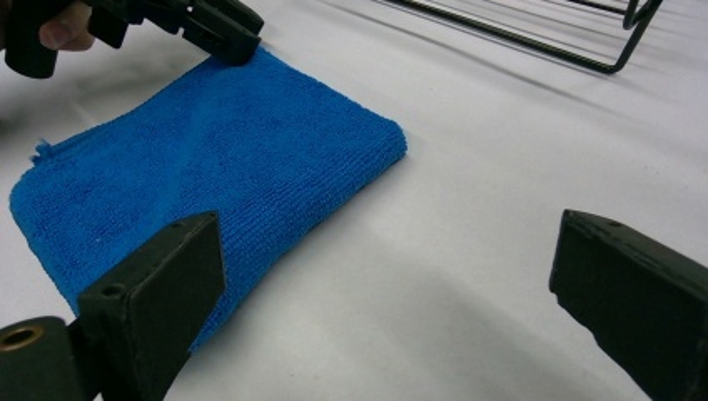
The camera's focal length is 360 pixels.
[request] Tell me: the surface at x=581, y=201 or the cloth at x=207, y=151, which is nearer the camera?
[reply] In the depth comparison of the surface at x=581, y=201 and the cloth at x=207, y=151, the closer one is the surface at x=581, y=201.
